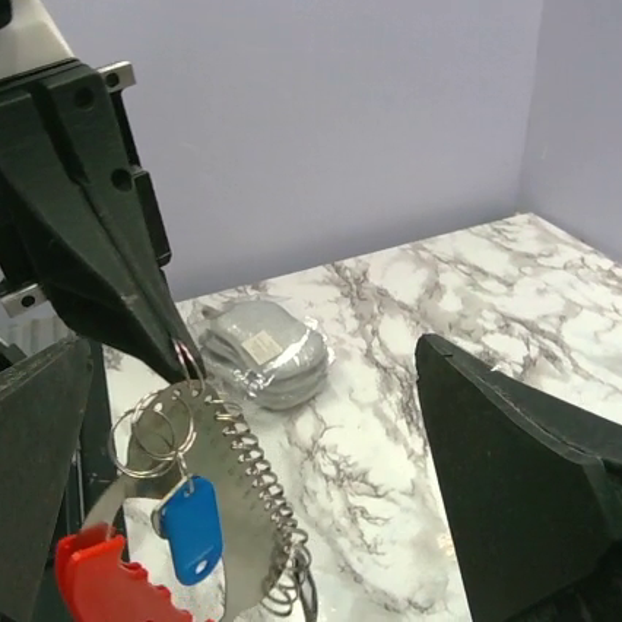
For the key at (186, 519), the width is 19 mm.
